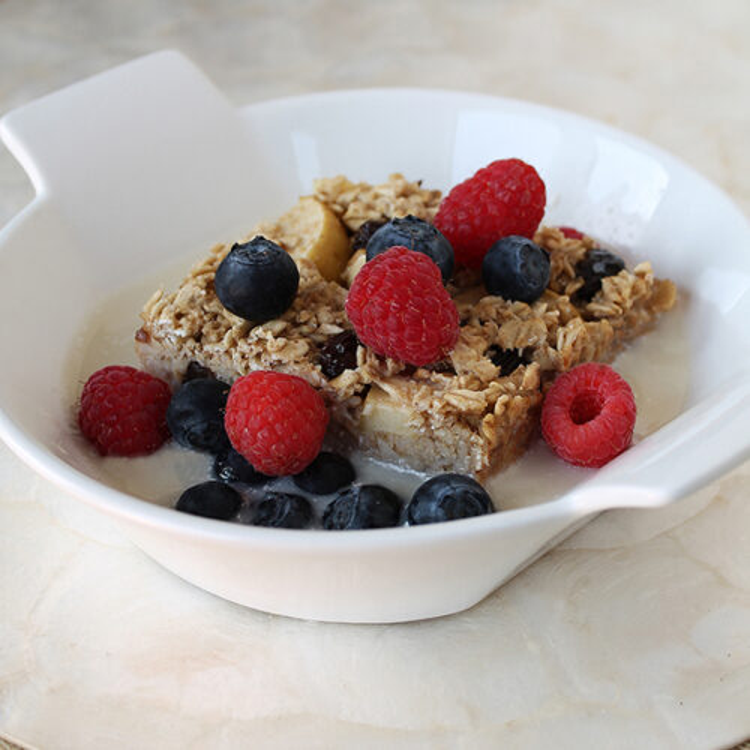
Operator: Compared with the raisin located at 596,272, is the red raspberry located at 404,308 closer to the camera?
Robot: yes
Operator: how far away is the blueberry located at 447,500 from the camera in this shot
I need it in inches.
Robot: 10.4 in from the camera.
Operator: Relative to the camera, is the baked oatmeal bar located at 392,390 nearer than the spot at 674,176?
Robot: yes
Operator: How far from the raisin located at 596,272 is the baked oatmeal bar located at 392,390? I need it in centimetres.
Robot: Around 6.1 cm, point to point.
